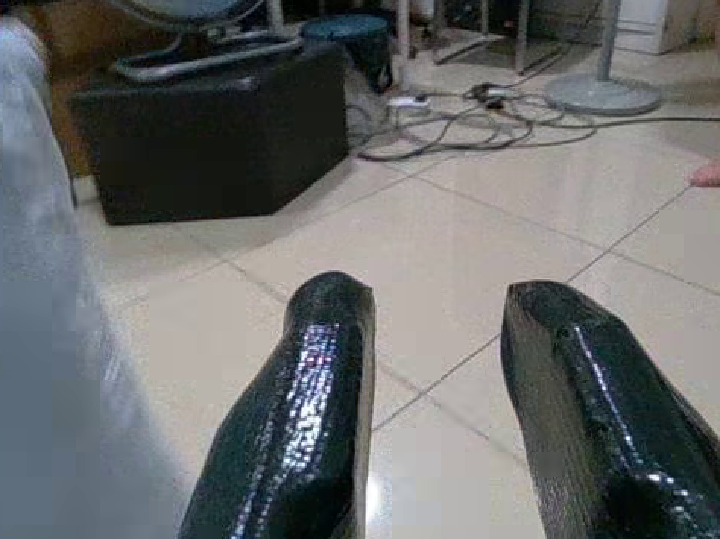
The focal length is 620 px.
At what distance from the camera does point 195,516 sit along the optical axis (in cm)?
6.0

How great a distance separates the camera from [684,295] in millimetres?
1001

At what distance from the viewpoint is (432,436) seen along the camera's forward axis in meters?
0.83

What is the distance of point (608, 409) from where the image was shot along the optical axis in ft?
0.21

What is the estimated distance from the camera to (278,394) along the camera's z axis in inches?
2.62

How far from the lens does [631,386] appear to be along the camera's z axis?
6.5 centimetres

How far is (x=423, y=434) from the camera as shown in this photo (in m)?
0.83

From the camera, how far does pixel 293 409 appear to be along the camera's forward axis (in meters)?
0.07

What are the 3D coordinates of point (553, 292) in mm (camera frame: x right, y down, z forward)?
(28, 3, 88)

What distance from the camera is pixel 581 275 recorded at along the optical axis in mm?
1064

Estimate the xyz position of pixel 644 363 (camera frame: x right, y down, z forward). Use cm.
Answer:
(3.2, 1.1, 6.9)

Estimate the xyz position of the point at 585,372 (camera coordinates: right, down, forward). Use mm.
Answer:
(25, 11, 67)
